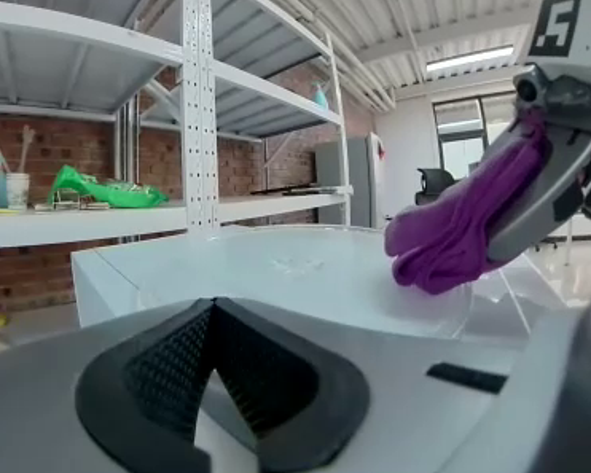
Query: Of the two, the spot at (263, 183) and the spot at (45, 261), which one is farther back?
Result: The spot at (263, 183).
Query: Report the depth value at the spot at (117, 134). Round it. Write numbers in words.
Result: Seventy-six centimetres.
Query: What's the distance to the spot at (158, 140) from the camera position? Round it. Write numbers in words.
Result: One hundred two centimetres.
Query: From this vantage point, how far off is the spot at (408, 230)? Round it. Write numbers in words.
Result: Seventeen centimetres.
